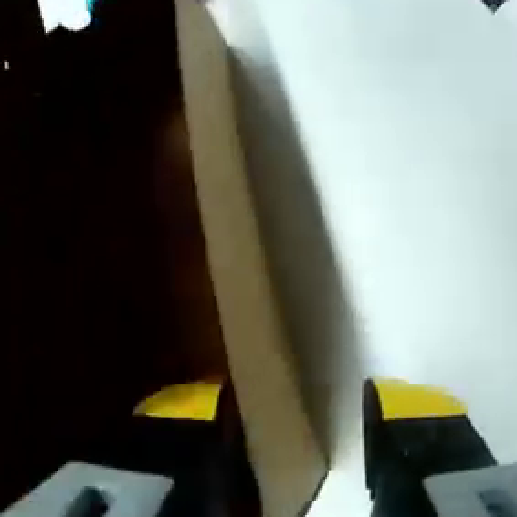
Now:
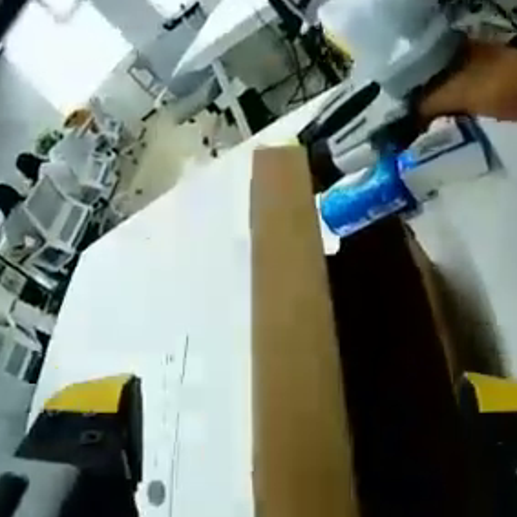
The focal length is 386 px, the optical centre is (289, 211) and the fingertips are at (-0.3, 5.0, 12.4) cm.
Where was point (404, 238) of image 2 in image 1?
[173, 0]
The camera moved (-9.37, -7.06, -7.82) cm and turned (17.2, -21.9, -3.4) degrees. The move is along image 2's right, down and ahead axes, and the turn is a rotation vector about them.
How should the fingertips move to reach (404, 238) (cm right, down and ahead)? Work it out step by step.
Match in image 1: (173, 0)
Lens distortion: too large to triangulate
Depth ≈ 31.9 cm
Right of the camera ≈ 9.8 cm
Down from the camera ≈ 2.3 cm
From the fingertips = (right, down, depth) − fingertips = (9.8, 2.3, 31.9) − (-0.3, 5.0, 12.4) = (10.1, -2.7, 19.5) cm
Between the fingers? no
